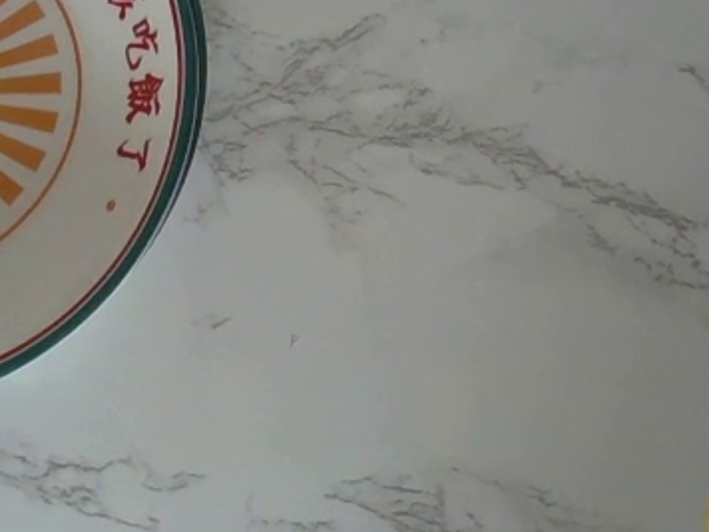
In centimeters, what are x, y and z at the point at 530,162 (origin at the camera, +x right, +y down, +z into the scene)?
(5.9, -3.5, 26.4)

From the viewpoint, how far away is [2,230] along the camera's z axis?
0.244m

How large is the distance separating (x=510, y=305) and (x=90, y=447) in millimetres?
146

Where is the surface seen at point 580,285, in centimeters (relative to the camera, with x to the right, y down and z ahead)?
(7.4, 0.6, 26.1)

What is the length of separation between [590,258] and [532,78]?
6.3 cm

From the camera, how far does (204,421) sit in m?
0.255

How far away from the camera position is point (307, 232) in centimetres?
26.1

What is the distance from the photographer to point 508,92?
26.6 centimetres

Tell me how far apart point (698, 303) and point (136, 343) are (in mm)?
185

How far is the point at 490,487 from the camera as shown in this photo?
0.839 ft

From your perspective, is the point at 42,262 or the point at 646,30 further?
the point at 646,30

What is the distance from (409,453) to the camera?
25.6 centimetres

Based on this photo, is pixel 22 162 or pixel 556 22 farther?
pixel 556 22

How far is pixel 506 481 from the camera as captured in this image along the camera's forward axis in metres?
0.256

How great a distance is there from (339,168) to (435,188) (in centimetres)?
3.3

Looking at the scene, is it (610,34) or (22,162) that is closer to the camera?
(22,162)

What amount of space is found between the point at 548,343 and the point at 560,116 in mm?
76

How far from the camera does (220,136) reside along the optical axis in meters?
0.263

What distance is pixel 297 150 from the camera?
26.3 cm

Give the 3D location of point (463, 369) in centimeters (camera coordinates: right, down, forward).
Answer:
(3.5, 3.4, 25.8)

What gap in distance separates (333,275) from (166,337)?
5.9 centimetres
